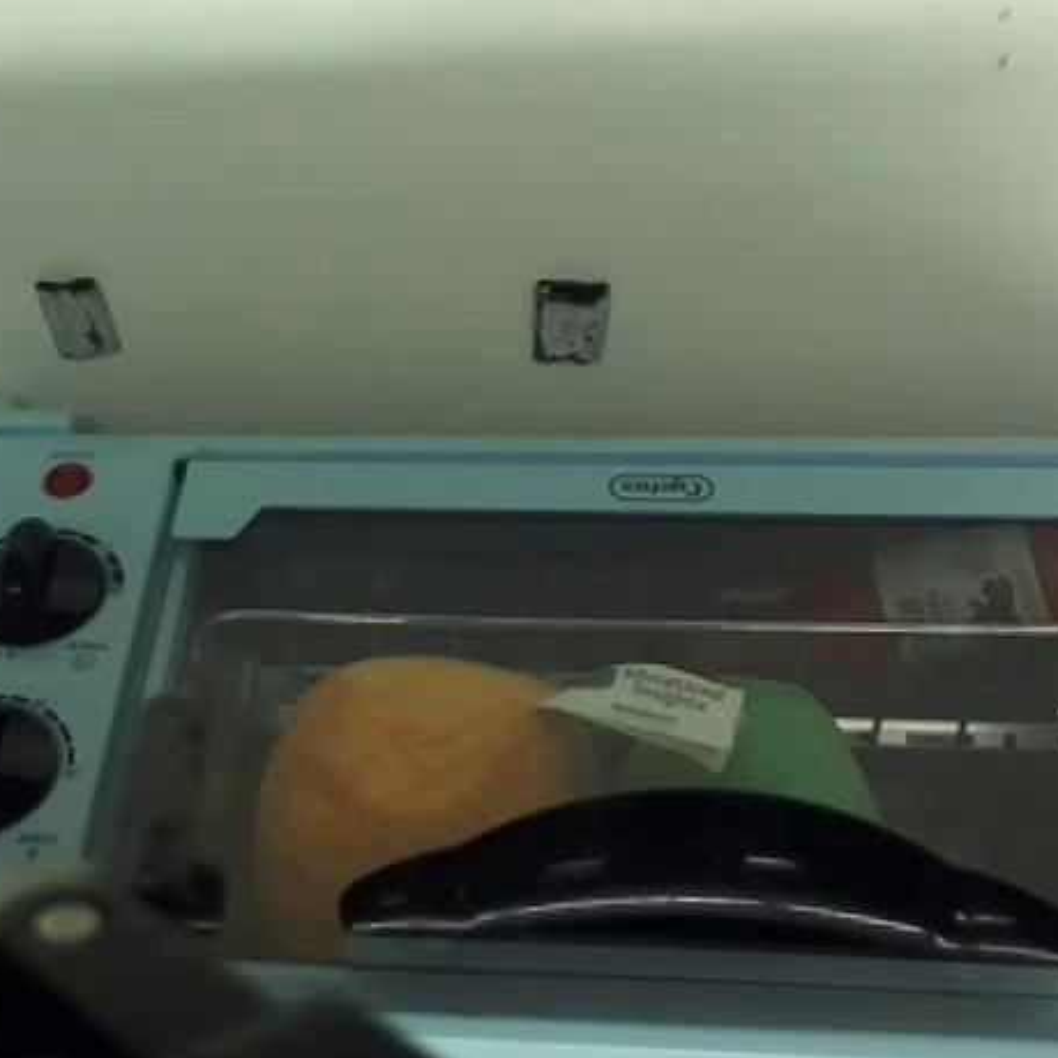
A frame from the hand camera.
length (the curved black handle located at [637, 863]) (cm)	11.0
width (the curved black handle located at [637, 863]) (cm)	2.7
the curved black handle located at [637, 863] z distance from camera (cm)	31.0
